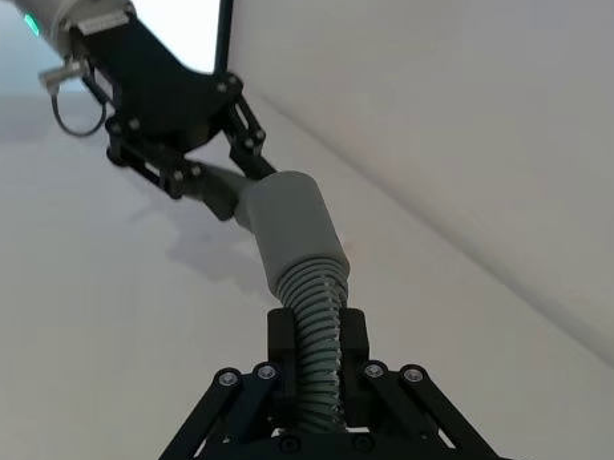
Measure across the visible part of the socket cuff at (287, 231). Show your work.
Real size: about 2.7 cm
Edges: (256, 244), (328, 216)
Apparent size = sqrt((328 - 256)^2 + (244 - 216)^2) = 77 px
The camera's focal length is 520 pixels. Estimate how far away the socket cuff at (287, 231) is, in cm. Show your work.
Depth = focal length * real size / apparent size = 520 * 2.7 / 77 = 18.2 cm
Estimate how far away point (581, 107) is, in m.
0.39
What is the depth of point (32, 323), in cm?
35.5
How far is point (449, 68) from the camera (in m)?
0.48
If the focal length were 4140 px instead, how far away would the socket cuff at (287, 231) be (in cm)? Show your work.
Depth = focal length * real size / apparent size = 4140 * 2.7 / 77 = 145.2 cm
